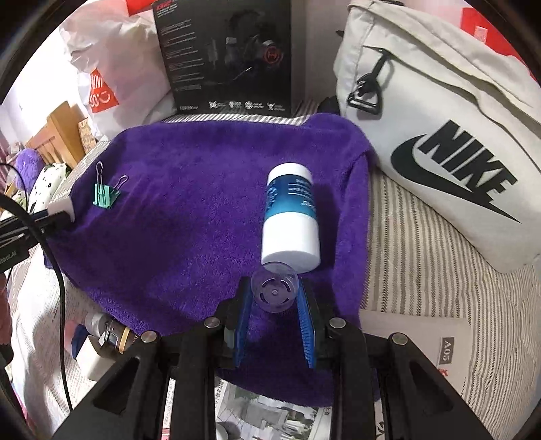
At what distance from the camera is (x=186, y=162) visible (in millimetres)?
214

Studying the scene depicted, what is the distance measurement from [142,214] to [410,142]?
25.8 centimetres

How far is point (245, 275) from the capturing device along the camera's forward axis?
0.460 feet

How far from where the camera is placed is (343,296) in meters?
0.104

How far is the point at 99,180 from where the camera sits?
181 mm

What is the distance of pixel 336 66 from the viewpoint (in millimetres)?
206

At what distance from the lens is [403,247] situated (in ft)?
0.498

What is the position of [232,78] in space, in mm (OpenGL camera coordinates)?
(-60, 216, -233)

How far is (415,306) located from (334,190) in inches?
4.69

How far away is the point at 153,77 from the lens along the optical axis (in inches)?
9.02

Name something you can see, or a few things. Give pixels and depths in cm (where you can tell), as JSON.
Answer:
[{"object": "grey Nike bag", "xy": [440, 135], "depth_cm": 11.6}, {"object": "small clear plastic cap", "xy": [275, 288]}, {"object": "purple towel", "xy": [189, 217], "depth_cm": 17.0}, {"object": "green binder clip", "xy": [106, 195], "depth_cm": 17.9}]

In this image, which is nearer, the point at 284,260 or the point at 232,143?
the point at 284,260

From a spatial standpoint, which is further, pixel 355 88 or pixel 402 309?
pixel 355 88

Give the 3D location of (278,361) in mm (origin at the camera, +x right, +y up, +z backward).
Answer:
(2, -77, -105)

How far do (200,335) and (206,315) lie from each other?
0.201 ft

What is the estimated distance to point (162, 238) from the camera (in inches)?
6.27

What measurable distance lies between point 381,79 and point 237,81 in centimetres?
19.8

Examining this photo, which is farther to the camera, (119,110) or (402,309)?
(119,110)
